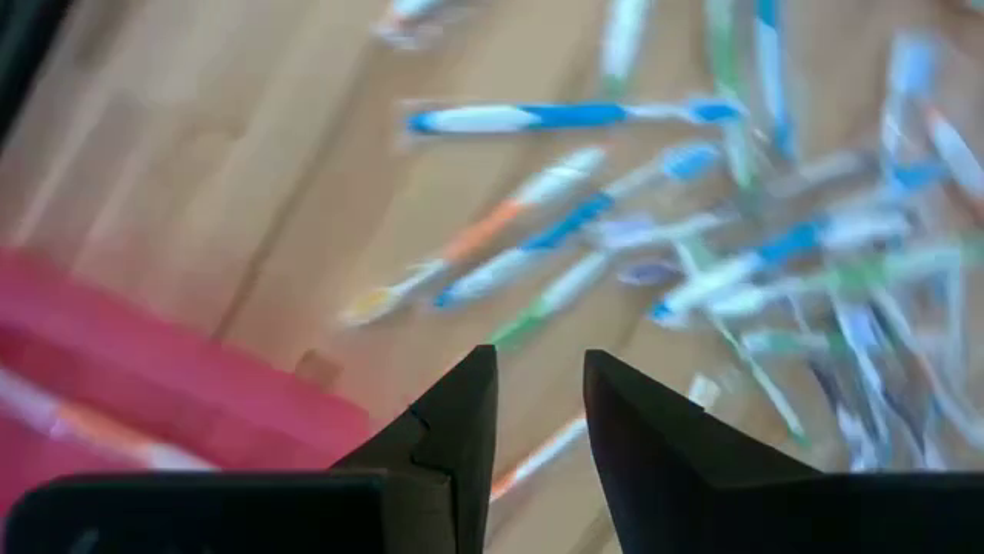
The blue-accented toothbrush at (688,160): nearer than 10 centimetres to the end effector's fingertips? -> No.
